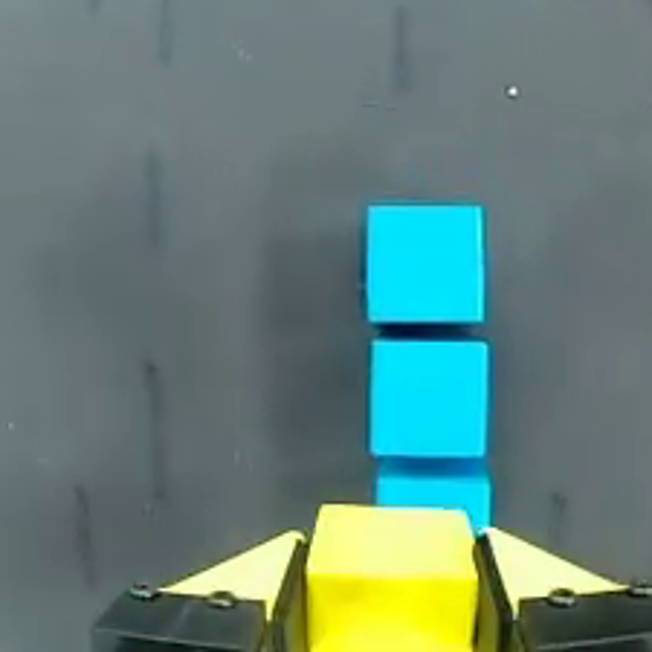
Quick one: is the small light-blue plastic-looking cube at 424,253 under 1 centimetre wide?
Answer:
no
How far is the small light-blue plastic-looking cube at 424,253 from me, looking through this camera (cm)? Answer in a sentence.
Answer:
Measured from the camera, the small light-blue plastic-looking cube at 424,253 is 15.7 centimetres away.
